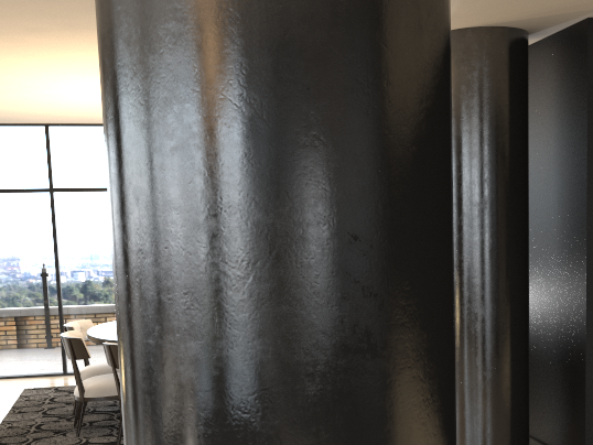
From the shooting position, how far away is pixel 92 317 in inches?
437

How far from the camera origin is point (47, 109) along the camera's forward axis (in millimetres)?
9751

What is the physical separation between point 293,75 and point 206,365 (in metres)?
0.63

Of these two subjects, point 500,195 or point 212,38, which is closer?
point 212,38

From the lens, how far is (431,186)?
91.1 inches

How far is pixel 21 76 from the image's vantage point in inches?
302

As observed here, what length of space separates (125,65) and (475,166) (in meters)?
4.01

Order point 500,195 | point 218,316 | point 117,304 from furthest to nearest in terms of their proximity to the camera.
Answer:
point 500,195
point 117,304
point 218,316

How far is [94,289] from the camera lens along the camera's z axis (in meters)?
11.1

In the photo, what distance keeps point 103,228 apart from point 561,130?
21.1ft

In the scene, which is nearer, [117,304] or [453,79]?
[117,304]

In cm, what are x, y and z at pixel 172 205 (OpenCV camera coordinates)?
(-25, -3, 208)

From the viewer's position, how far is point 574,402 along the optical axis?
5743 mm

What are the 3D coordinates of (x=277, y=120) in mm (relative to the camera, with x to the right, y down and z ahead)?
(-37, -207, 2083)

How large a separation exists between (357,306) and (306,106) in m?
0.44

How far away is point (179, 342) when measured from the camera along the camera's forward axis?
2.08m

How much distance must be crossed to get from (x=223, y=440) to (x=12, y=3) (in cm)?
375

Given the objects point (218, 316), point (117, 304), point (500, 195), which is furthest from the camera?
point (500, 195)

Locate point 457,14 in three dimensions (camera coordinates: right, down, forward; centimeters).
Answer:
(90, -114, 554)

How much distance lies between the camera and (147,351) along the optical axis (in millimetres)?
2114

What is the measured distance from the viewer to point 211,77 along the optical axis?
6.78ft

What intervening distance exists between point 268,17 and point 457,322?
4135 millimetres
